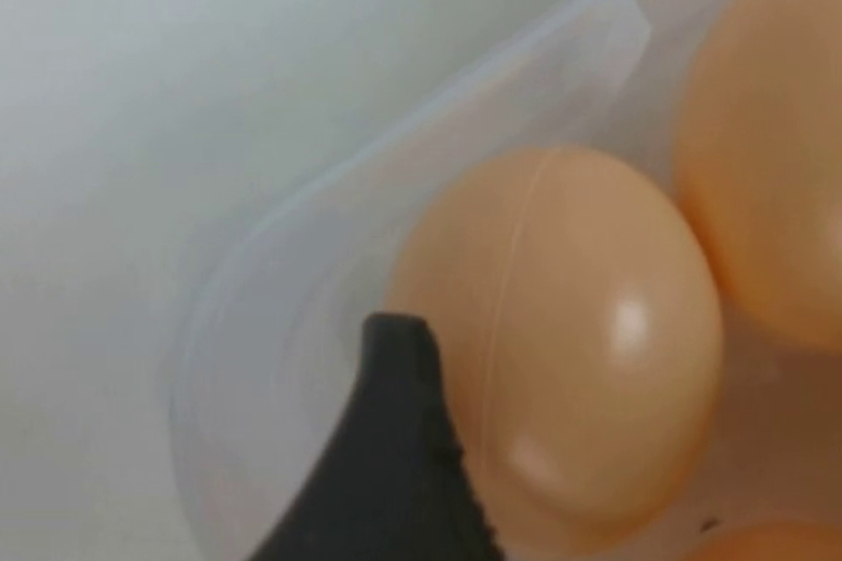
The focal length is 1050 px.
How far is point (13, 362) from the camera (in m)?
0.197
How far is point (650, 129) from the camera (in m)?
0.178
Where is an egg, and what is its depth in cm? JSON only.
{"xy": [561, 344], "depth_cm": 12.8}
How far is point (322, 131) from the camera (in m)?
0.192
